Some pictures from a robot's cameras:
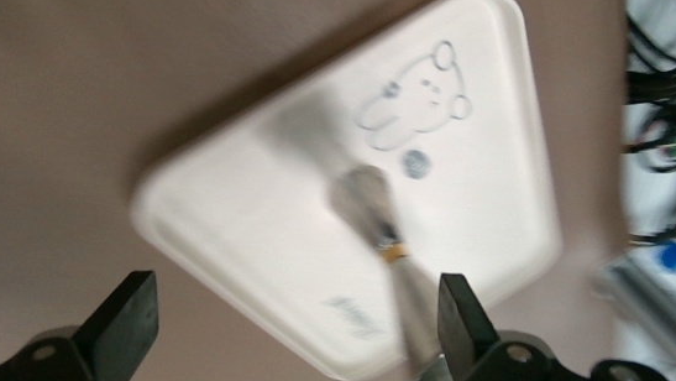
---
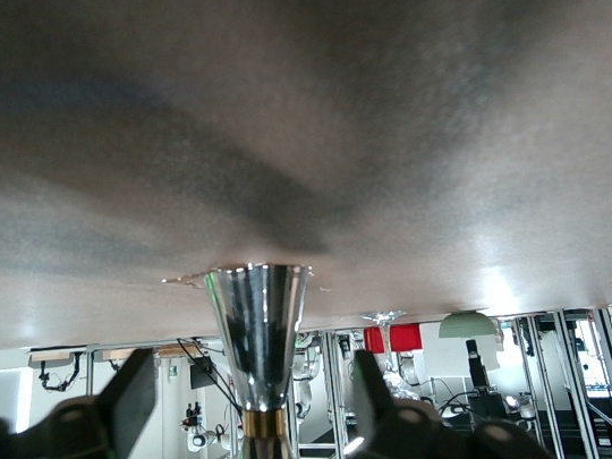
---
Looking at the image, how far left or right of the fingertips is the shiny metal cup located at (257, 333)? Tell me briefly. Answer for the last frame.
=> That's 0.003 m to the right.
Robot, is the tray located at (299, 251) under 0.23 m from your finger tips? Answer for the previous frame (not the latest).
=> yes
